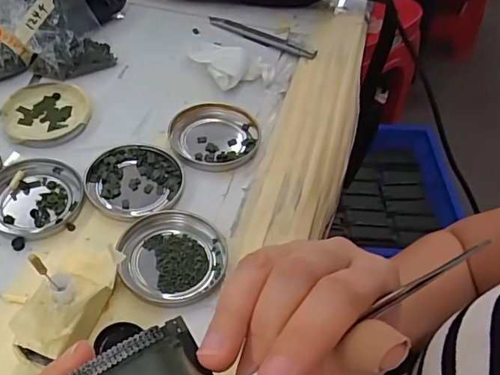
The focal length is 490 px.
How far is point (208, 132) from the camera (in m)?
0.427
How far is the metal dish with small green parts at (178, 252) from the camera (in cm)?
35.6
